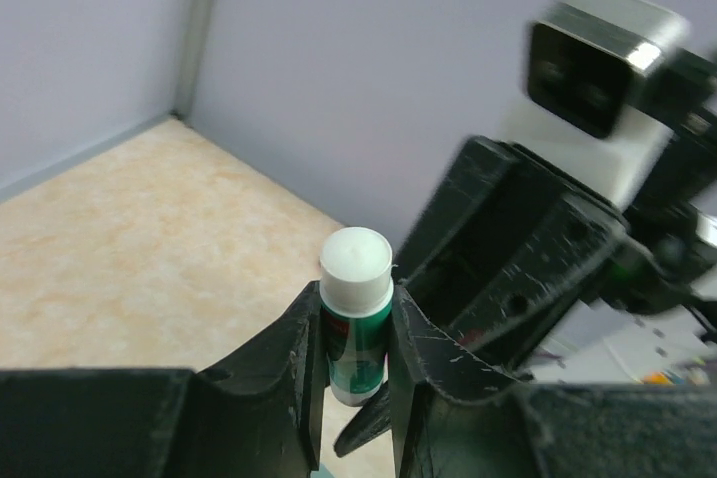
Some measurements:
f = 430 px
Query: For a two-finger grasp, how wide is the glue stick?
Result: My estimate is 1.8 centimetres.
Query: What's the depth to the glue stick?
Result: That's 10.2 centimetres.
